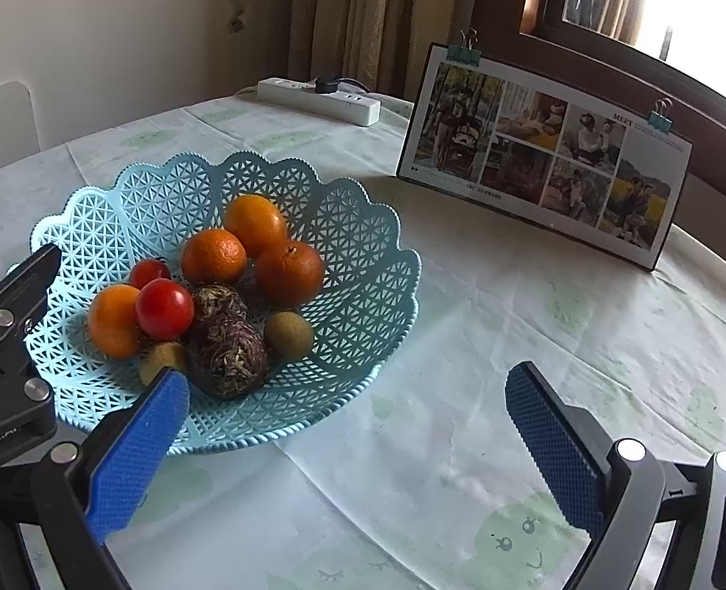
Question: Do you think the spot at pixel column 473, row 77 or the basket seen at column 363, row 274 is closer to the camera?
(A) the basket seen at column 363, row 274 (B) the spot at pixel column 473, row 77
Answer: A

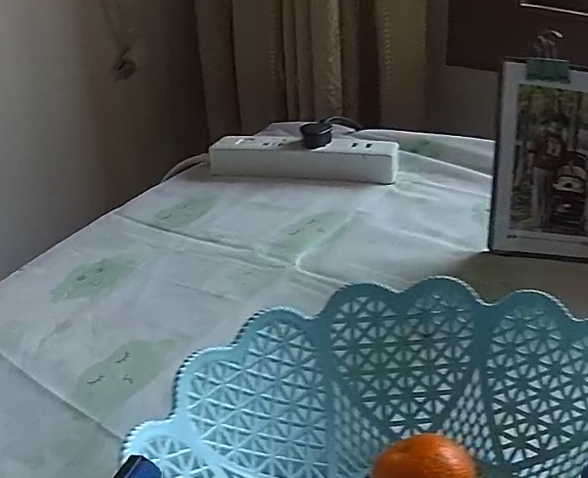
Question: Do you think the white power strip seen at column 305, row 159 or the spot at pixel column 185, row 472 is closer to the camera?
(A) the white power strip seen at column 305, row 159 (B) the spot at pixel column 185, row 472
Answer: B

